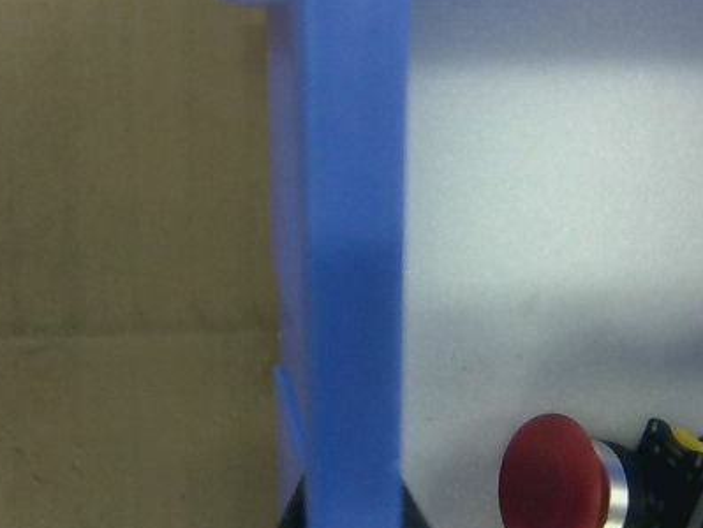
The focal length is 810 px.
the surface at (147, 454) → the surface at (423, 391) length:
120 millimetres
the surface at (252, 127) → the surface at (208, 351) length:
80 millimetres
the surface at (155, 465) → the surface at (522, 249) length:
158 millimetres
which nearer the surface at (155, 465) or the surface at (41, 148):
The surface at (41, 148)
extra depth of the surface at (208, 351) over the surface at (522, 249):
66 millimetres
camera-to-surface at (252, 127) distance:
265 millimetres
